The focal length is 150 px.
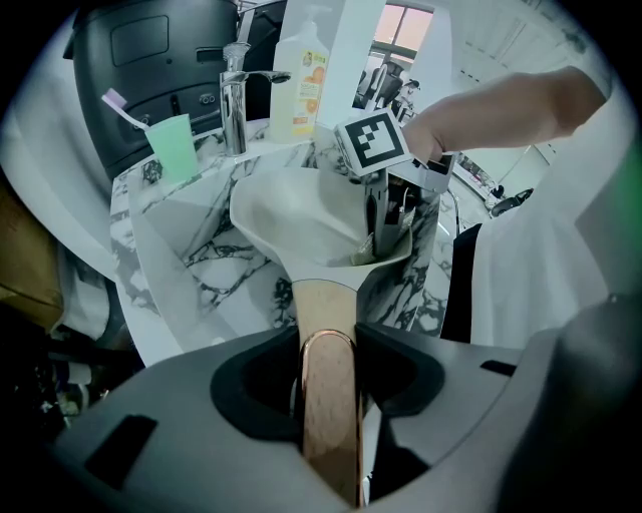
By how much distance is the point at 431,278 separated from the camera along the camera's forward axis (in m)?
0.122

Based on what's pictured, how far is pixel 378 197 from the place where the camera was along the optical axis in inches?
7.29

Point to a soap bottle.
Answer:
(296,84)

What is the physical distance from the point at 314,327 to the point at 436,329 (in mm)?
96

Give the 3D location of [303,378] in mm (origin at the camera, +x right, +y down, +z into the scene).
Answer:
(-10, 66, 67)

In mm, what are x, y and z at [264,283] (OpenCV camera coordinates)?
(-102, 52, 259)

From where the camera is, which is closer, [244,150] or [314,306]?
[314,306]

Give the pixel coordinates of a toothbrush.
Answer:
[131, 115]

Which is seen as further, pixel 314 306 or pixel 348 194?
pixel 348 194

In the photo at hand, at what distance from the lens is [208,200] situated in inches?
8.82

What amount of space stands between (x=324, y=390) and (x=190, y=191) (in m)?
0.298

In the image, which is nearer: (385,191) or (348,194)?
(385,191)

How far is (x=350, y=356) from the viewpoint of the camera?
7.8 centimetres

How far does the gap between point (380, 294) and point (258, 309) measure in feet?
0.645

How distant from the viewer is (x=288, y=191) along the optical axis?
1.097 ft

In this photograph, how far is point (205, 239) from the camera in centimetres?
26.6

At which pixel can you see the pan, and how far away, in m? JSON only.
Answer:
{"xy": [302, 216], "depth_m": 0.348}

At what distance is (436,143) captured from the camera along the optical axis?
14.7 cm

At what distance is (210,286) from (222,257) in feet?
0.203

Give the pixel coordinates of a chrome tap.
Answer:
(236,94)

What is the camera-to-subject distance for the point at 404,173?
0.146 meters
